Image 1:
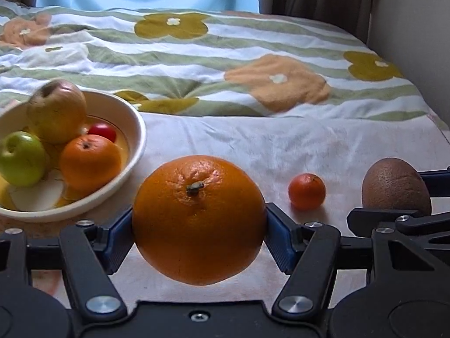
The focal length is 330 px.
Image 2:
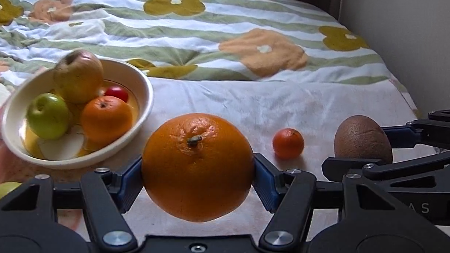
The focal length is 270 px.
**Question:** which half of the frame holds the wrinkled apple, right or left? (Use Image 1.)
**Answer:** left

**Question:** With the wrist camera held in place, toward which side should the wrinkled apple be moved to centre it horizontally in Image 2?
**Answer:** right

